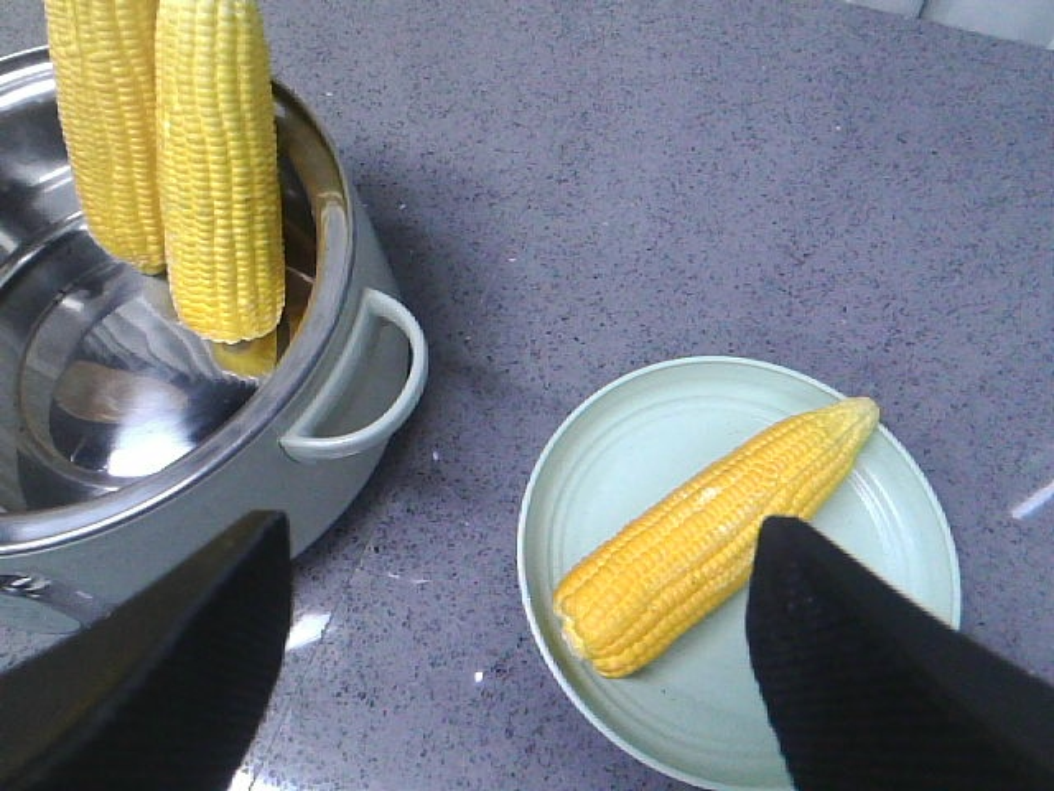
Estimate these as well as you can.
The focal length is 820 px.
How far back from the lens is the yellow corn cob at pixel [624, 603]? Its depth is about 0.340 m.
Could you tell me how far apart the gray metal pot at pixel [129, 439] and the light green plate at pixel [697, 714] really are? About 0.293 m apart.
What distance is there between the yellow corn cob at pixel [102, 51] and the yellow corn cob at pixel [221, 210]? Roughly 0.072 m in a straight line.
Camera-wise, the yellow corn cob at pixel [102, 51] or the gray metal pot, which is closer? The yellow corn cob sits closer.
